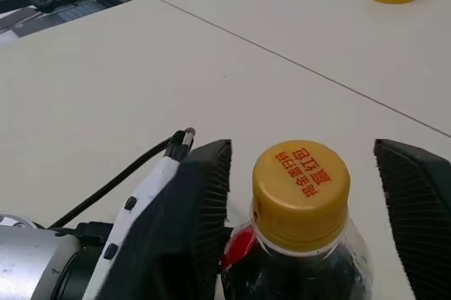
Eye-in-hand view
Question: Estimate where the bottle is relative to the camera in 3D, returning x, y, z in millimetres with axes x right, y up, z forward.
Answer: (9, -50, 110)

